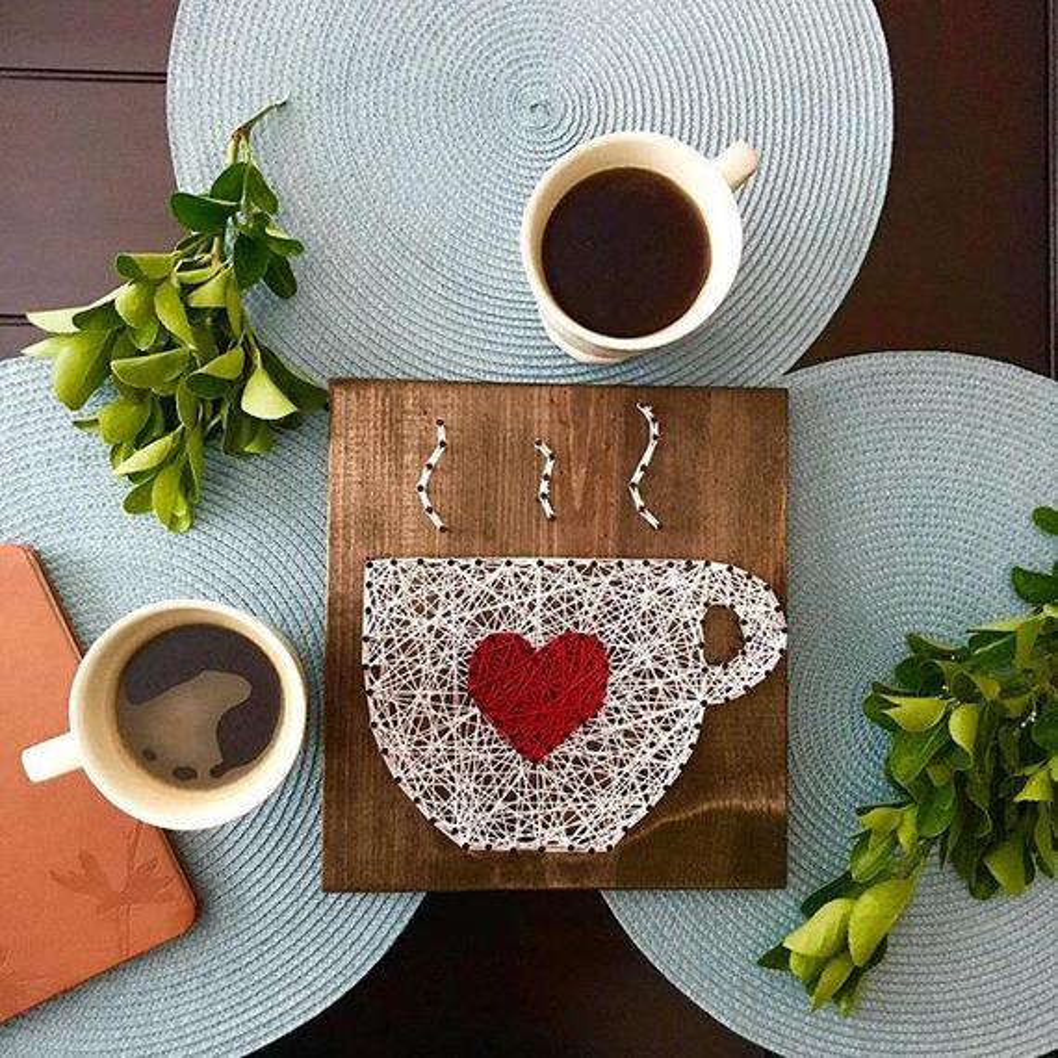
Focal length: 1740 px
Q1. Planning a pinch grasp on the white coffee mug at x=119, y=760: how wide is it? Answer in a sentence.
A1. For the white coffee mug at x=119, y=760, the width is 13.3 centimetres.

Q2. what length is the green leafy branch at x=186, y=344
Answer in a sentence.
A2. The longest side of the green leafy branch at x=186, y=344 is approximately 20.3 centimetres.

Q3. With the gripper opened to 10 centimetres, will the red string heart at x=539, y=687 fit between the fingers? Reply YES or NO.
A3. YES

